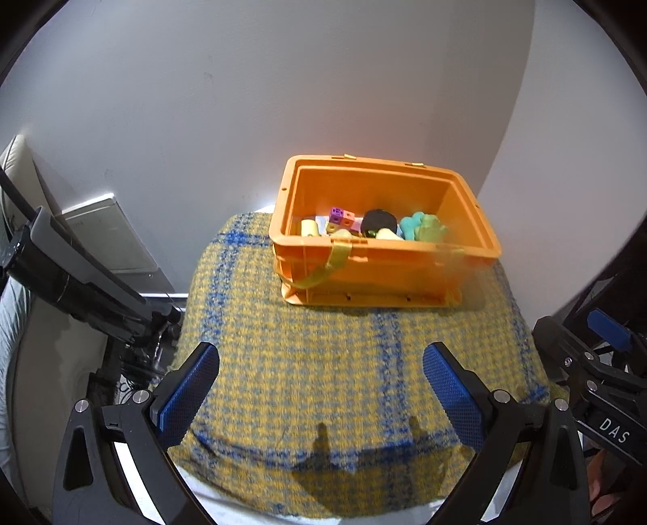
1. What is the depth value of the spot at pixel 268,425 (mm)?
Roughly 266 millimetres.
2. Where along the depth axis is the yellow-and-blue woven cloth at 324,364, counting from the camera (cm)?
Close to 32.5 centimetres.
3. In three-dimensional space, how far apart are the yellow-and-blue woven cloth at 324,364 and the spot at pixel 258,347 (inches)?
Best guess: 3.7 inches.
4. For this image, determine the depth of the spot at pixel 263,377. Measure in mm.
It's 303 millimetres away.
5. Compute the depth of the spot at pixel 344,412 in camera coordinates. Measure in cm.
It's about 28.9 centimetres away.
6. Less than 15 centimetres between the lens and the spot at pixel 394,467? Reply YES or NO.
NO.
